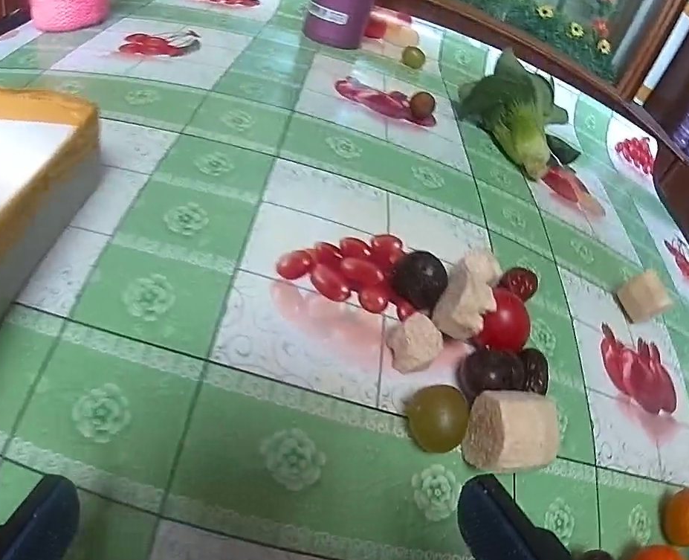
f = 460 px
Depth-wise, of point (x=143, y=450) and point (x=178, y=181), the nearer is point (x=143, y=450).
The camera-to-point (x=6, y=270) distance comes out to one hundred thirty millimetres.
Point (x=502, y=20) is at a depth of one thousand ninety millimetres.
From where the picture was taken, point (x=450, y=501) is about one hundred fifty-seven millimetres away.
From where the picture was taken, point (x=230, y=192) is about two hundred twenty-six millimetres away.
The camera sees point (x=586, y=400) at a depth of two hundred nineteen millimetres.
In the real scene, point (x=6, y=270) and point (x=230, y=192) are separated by one hundred twenty millimetres, point to point.
